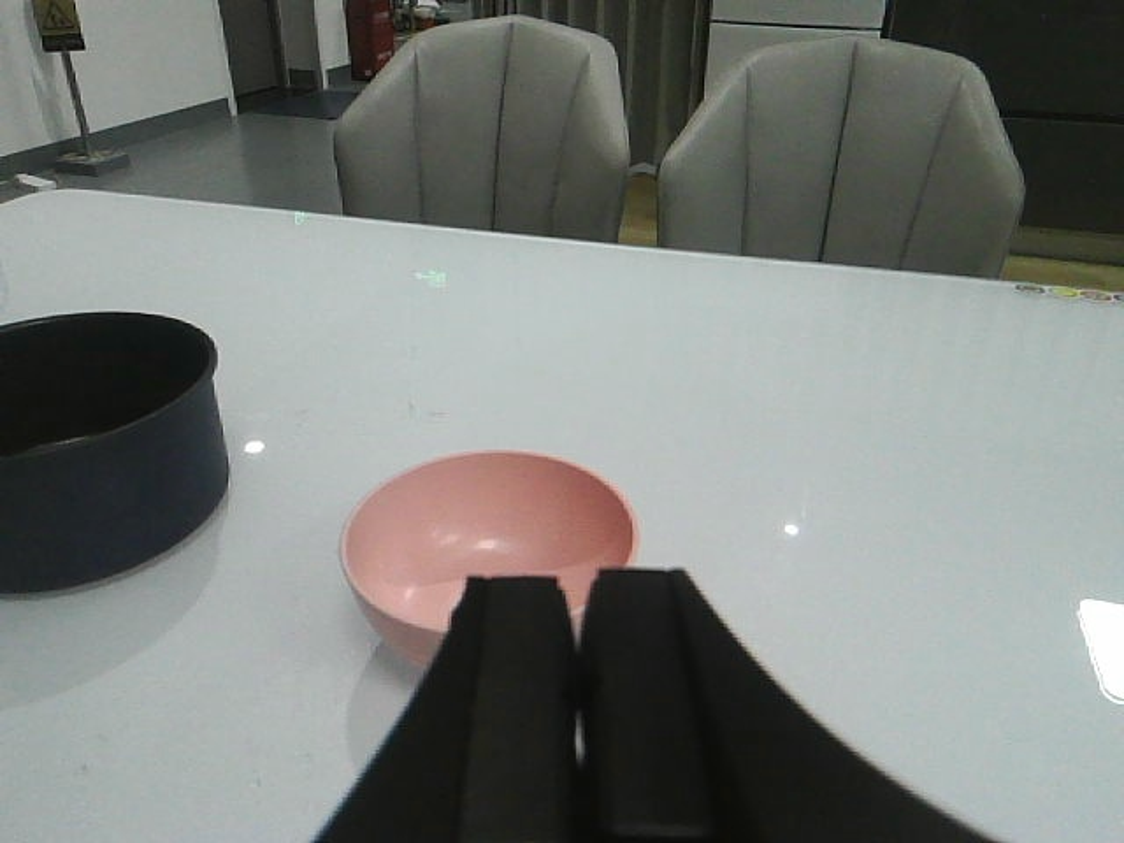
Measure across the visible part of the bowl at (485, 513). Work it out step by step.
True size ≈ 13.3 cm
Edge pixels: (352, 585), (626, 503)
Size in pixels = √((626 − 352)² + (585 − 503)²) = 286 px
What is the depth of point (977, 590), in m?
0.440
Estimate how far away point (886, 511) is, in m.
0.499
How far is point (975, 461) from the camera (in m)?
0.546
